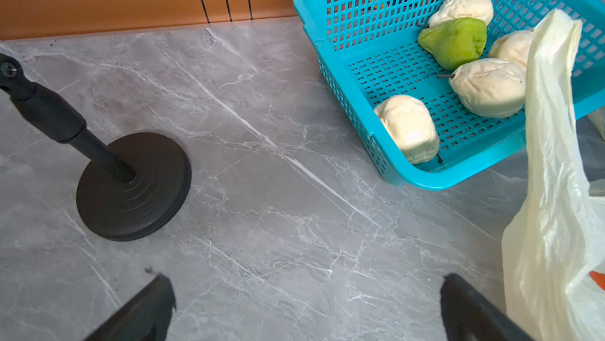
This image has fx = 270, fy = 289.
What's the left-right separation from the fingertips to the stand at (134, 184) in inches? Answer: left by 7.4
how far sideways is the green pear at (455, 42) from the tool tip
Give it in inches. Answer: right by 7.8
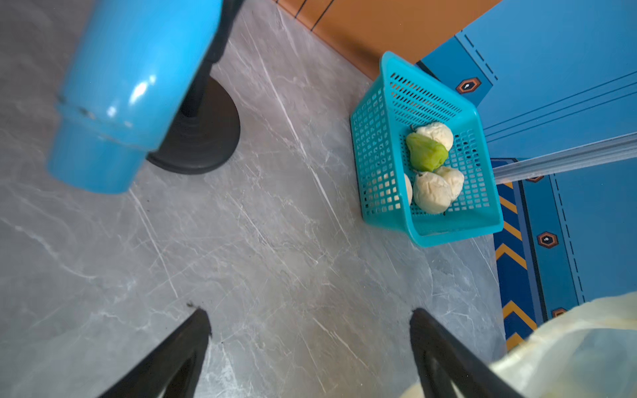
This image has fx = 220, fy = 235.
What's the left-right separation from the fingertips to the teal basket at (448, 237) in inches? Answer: right by 8.0
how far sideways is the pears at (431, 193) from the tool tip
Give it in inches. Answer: right by 9.1
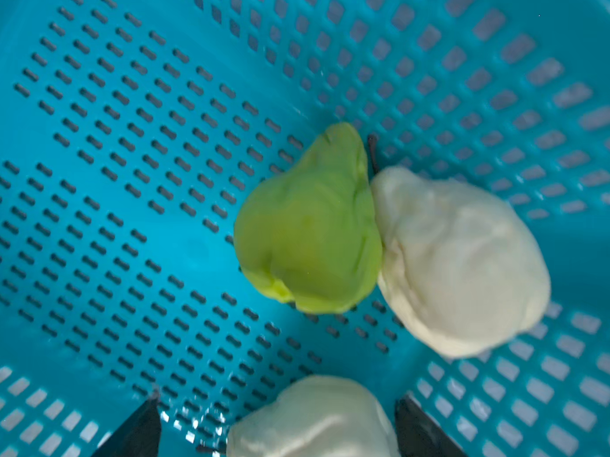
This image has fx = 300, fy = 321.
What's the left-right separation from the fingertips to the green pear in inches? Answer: right by 0.4
